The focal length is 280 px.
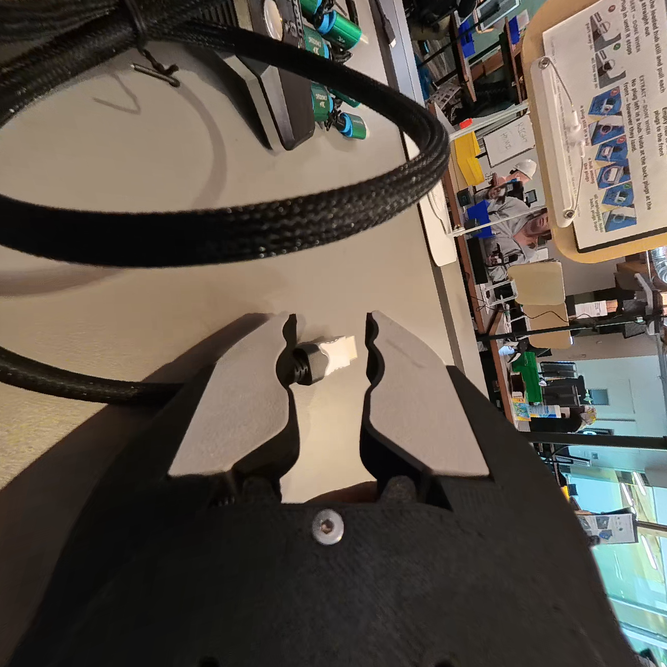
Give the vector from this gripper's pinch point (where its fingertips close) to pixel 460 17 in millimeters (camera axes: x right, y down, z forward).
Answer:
(1350, -3336, 2821)

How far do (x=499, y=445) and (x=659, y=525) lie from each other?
26.605ft

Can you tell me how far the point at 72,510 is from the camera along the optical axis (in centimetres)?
8.0

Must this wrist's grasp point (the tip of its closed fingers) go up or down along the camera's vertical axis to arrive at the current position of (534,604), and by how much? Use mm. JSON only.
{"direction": "down", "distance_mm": 48}

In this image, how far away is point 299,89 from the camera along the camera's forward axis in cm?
15.8

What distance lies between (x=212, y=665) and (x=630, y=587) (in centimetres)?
783.4

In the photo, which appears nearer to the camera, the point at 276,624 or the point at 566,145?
the point at 276,624

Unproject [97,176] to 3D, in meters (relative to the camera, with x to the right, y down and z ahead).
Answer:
(-0.082, -0.054, 0.097)

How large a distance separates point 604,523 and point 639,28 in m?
2.831

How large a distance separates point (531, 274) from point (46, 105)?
183.6 centimetres

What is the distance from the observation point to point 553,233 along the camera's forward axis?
0.407 metres

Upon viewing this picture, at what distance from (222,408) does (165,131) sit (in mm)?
120

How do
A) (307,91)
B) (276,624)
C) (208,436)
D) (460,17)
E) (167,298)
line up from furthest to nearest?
(460,17) > (307,91) > (167,298) > (208,436) > (276,624)

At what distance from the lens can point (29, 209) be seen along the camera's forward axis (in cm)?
4.5

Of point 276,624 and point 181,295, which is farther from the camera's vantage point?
point 181,295

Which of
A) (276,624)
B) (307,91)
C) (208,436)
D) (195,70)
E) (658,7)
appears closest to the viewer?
(276,624)

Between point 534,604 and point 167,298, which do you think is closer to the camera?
point 534,604

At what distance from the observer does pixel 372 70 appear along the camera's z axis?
32.4 cm

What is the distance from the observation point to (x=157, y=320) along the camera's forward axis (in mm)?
105

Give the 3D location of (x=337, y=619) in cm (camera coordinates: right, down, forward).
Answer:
(0.1, 4.1, 4.0)

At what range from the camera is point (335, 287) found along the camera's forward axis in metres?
0.200

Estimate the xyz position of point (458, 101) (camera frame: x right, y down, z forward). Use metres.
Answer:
(1.890, -3.510, 4.236)

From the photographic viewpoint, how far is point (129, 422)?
9.4 cm

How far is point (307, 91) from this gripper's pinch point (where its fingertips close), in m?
0.135

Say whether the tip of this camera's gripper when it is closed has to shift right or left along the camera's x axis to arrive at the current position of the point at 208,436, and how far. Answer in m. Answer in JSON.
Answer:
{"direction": "left", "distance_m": 0.030}

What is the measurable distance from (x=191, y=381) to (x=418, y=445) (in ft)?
0.224

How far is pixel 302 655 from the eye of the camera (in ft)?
0.122
